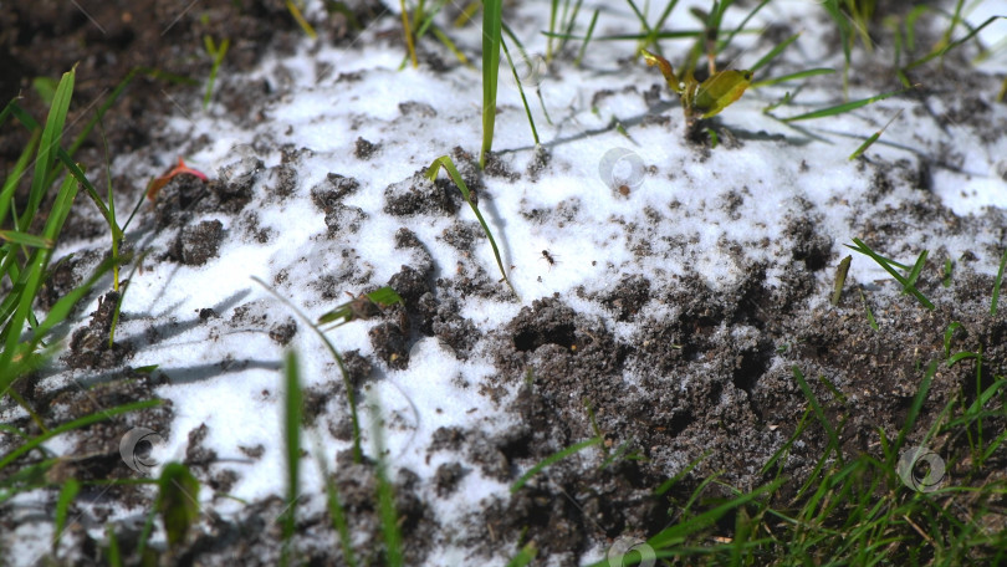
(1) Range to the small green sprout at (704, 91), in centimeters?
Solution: The small green sprout at (704, 91) sits about 28.7 centimeters away.
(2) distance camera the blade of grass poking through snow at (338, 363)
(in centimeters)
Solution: Roughly 22.6 centimeters from the viewpoint.
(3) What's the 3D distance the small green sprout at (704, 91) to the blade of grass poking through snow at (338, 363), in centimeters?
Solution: The distance is about 14.1 centimeters.
